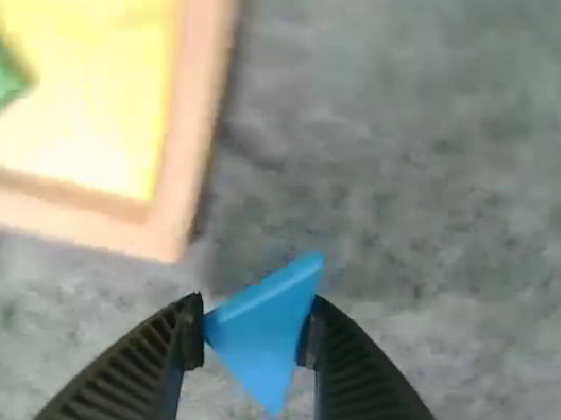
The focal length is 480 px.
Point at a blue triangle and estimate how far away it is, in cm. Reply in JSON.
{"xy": [271, 346], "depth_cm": 11.9}
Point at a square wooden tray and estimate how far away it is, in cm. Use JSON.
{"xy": [197, 119], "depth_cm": 10.2}
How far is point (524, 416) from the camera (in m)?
0.14
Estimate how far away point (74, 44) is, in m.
0.10
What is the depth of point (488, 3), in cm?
9.8
